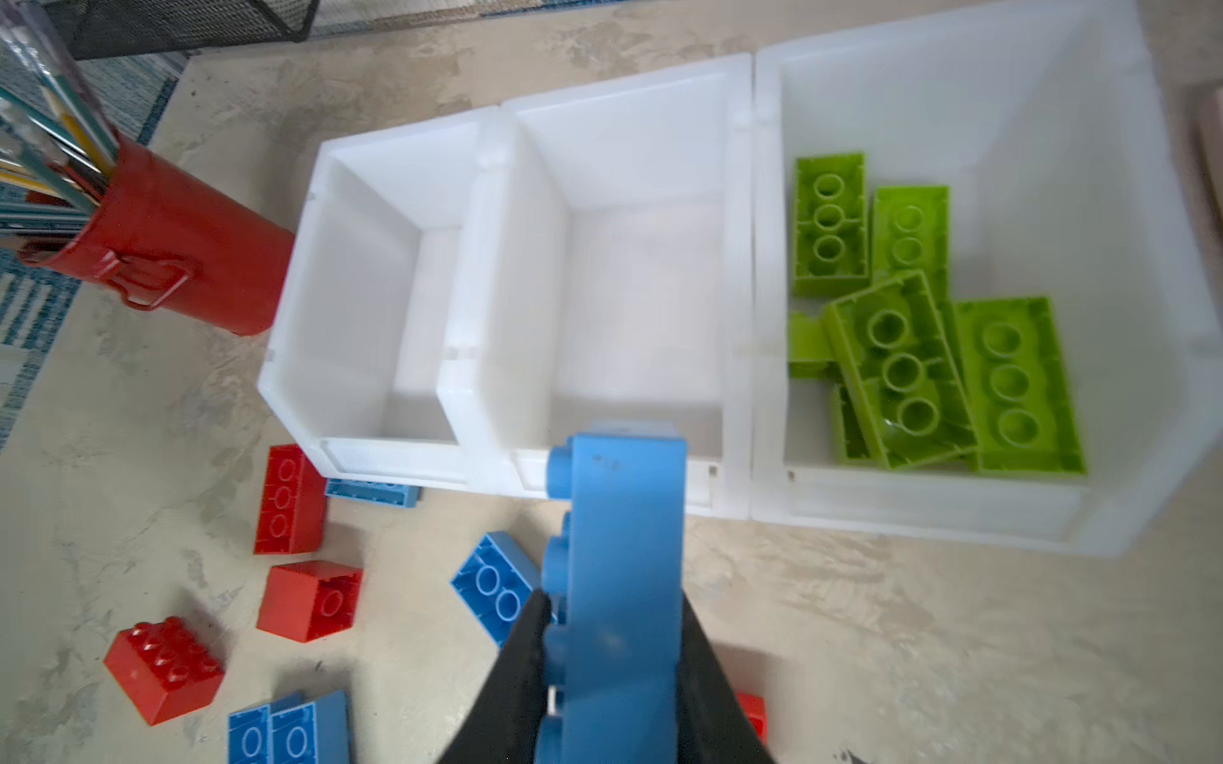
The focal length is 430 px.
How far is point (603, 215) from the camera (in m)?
0.272
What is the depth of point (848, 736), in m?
0.180
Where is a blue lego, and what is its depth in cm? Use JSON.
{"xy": [613, 561], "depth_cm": 7.0}
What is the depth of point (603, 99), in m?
0.198
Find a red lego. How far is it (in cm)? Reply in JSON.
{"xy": [167, 672], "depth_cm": 26.3}
